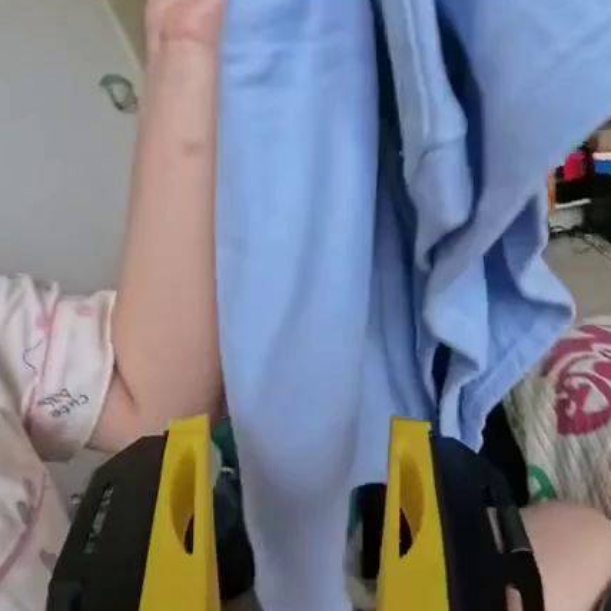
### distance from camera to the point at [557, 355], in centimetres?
46.0 centimetres

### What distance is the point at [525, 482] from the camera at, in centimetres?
41.8 centimetres

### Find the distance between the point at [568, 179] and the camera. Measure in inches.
78.7 inches

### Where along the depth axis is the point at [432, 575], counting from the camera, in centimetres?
6.1 centimetres

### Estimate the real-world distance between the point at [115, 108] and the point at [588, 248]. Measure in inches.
93.9 inches

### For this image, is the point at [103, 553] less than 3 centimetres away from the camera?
no

